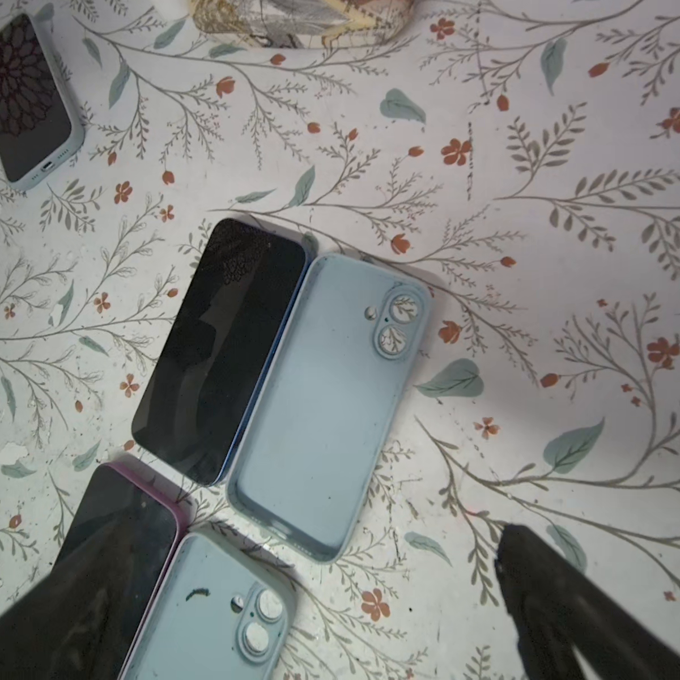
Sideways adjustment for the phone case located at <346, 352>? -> 1.5 cm to the right
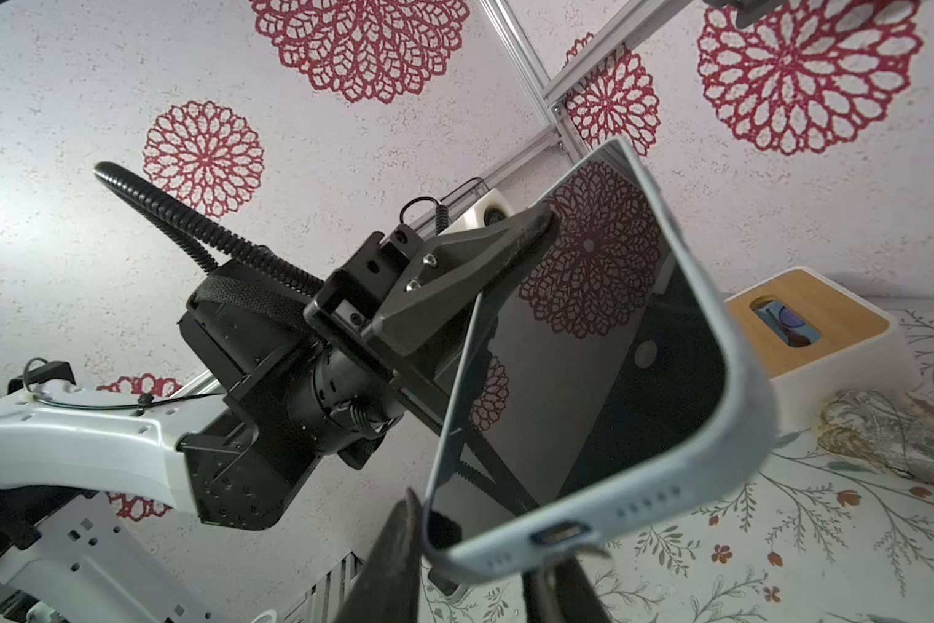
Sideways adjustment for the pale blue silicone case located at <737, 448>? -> 3.4 cm to the right
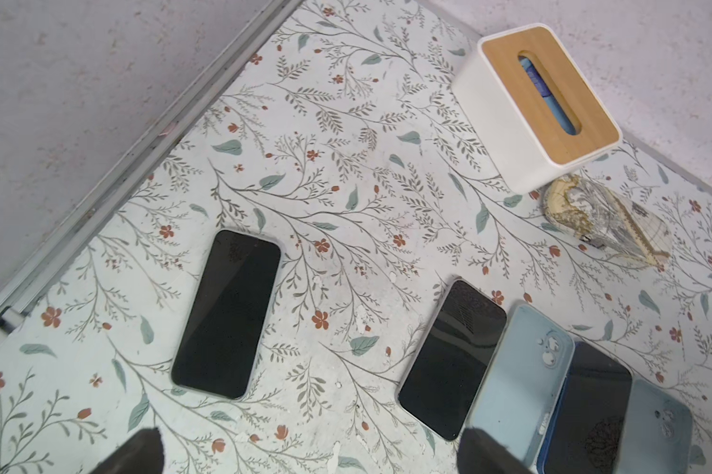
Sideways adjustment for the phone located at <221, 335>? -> 8.7 cm to the left
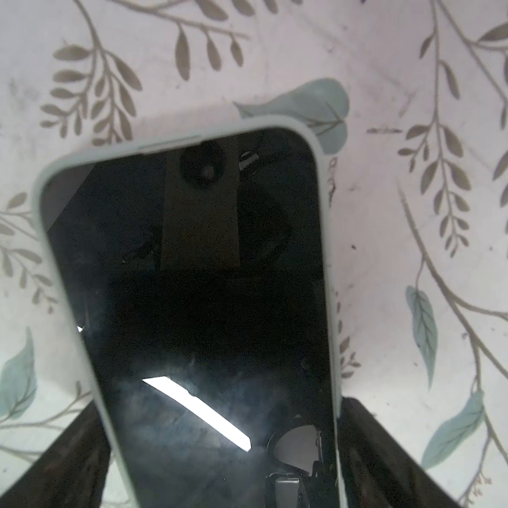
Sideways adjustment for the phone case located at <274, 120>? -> 1.2 cm to the right
